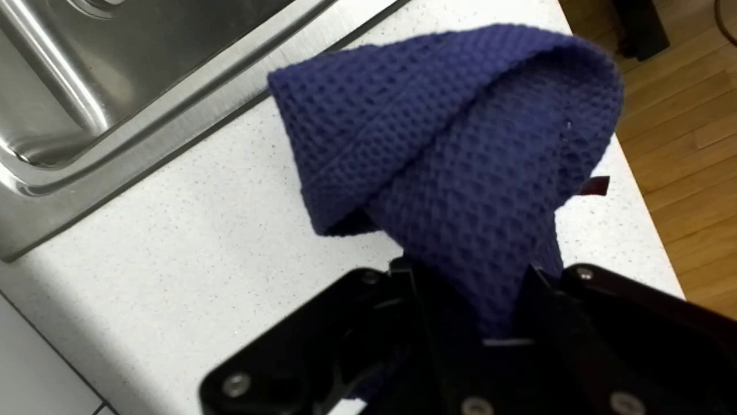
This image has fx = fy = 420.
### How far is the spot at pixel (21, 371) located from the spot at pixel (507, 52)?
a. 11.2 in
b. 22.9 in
b.

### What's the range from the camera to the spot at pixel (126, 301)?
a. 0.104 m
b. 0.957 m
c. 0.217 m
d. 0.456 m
d.

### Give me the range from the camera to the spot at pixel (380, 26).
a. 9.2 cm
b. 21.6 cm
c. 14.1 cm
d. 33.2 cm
d.

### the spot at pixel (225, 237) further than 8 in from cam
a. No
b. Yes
b.

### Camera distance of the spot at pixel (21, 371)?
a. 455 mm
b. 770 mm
a.

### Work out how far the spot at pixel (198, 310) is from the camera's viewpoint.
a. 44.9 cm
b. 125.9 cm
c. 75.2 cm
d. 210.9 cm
a.

